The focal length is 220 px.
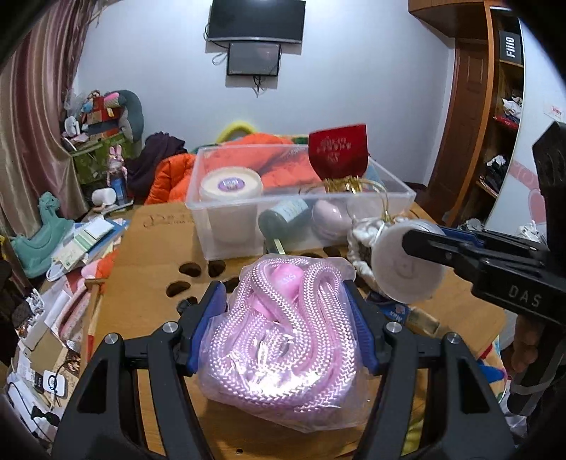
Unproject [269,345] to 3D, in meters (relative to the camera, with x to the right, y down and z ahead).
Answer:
(-0.006, 0.051, 0.085)

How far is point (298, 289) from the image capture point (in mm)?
113

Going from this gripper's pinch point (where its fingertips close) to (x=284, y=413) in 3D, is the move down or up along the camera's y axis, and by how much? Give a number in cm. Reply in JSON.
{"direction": "down", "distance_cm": 4.0}

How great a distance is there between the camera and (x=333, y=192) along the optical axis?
0.245m

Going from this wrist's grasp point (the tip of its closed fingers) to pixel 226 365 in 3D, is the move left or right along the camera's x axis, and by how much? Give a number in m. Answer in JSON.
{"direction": "left", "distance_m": 0.023}

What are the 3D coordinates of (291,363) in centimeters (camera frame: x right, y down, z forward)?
(0.3, 5.6, 7.7)

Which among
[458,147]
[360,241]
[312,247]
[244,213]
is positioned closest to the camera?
[244,213]

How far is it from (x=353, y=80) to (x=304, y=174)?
1.769m

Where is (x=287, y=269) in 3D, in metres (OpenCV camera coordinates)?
(0.003, 0.023, 0.125)

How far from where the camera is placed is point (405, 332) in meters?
0.068

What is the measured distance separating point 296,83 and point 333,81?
0.327 metres

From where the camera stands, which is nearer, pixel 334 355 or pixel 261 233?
pixel 334 355

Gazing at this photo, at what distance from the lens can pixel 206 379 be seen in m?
0.070

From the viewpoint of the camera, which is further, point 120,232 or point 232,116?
point 232,116

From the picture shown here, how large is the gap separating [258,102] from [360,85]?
921 mm

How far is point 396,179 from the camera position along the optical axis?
0.258 metres

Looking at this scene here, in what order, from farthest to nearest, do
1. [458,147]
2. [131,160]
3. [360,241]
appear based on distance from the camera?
1. [458,147]
2. [131,160]
3. [360,241]

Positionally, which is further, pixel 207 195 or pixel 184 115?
pixel 184 115

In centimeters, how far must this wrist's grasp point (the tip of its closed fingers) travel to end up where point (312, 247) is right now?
12.6

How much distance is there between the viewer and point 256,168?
0.331 meters

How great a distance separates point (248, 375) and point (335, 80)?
6.579 feet

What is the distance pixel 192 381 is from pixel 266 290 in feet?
0.347

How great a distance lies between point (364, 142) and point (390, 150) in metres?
2.177

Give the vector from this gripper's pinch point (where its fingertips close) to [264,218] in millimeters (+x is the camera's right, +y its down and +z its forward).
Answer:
(-17, -44, 72)

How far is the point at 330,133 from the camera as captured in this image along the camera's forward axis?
0.243 m

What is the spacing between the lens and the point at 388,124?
1802 millimetres

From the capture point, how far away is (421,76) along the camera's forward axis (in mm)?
1472
